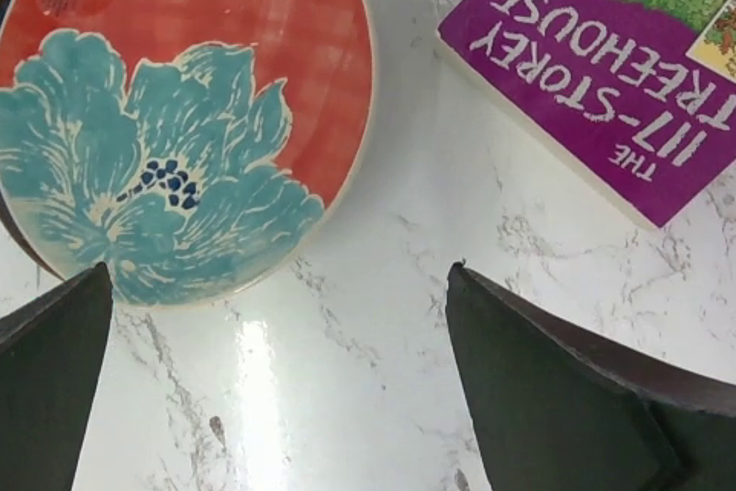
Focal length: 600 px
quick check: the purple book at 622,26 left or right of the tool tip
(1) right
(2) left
(1)
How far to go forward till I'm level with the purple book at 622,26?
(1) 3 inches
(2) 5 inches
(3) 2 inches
(2)
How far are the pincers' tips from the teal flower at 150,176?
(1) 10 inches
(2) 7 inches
(2)
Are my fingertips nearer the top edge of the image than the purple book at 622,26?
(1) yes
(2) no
(2)
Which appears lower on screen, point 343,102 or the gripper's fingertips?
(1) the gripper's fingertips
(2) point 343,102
(1)
